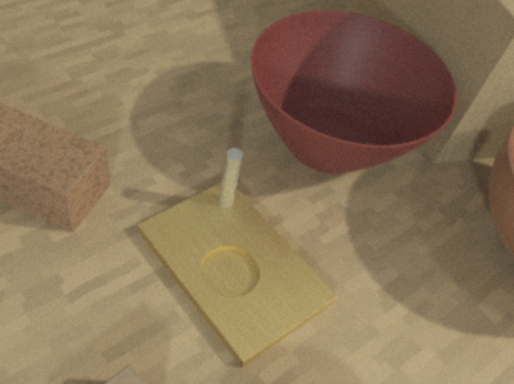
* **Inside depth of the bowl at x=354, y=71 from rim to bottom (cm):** 7.0 cm
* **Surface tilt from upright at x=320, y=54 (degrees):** 29°
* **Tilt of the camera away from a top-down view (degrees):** 41°
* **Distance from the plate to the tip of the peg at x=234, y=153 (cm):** 5.2 cm
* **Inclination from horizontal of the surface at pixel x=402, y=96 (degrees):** 60°
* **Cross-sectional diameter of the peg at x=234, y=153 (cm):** 1.1 cm
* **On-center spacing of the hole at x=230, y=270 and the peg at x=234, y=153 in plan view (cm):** 6.0 cm
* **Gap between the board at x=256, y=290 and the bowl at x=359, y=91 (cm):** 3.9 cm
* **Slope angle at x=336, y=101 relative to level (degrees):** 54°
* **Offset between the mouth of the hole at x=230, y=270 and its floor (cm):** 0.5 cm
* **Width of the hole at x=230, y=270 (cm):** 4.1 cm
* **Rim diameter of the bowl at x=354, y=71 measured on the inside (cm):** 15.2 cm
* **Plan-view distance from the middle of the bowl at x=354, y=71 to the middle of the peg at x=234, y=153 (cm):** 11.9 cm
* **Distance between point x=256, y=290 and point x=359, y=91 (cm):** 21.9 cm
